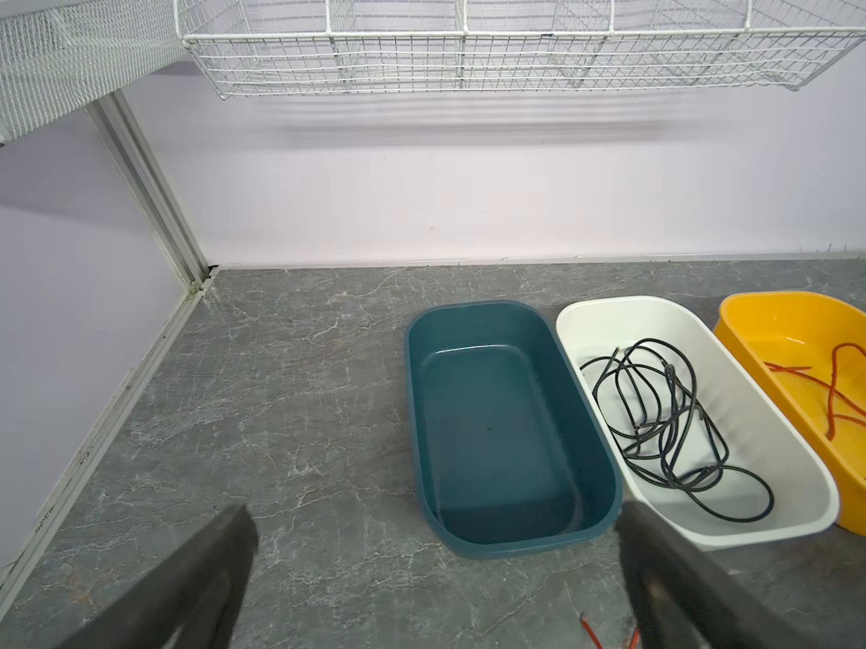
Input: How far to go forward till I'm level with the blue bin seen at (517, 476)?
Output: 7.5 inches.
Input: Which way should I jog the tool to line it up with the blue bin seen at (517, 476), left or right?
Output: Right.
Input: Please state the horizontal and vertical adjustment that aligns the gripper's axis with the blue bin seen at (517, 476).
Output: 3.5 inches to the right, 7.8 inches down.
